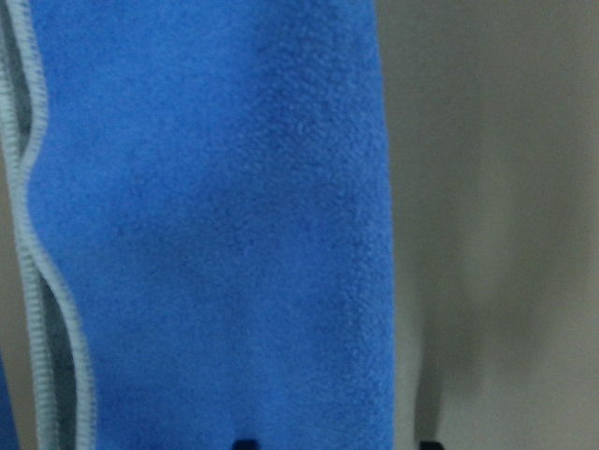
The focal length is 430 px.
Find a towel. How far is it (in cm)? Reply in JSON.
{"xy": [207, 215], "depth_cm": 12.7}
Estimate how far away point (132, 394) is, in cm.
15.1
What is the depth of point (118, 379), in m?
0.15
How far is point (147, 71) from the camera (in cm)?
12.8
